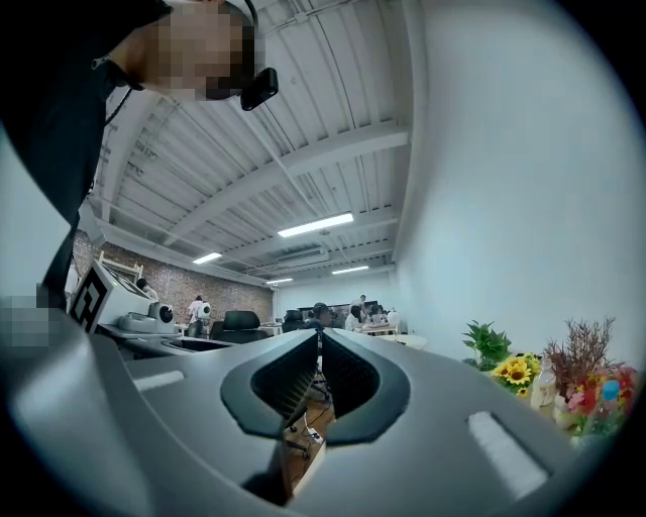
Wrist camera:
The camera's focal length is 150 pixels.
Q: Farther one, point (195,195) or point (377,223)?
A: point (377,223)
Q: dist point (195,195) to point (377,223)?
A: 3.49 meters
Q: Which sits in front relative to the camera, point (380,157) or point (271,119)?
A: point (271,119)
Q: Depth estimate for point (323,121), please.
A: 1.38 meters
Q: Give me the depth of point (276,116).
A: 1.26 meters
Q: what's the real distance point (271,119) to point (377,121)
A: 1.20 meters
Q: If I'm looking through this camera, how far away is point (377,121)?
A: 1.38 meters
